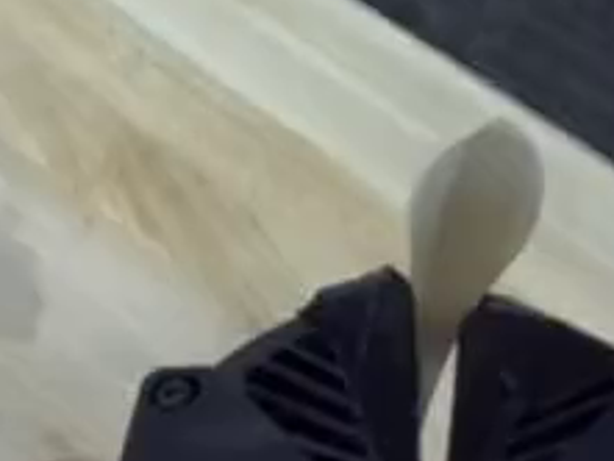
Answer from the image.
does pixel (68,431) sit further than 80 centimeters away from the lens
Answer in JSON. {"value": false}
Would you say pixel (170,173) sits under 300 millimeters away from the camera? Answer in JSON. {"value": false}
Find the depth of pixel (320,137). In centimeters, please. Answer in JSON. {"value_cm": 48.8}
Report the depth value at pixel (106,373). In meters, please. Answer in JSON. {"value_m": 0.421}
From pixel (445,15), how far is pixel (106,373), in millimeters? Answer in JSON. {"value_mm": 1429}
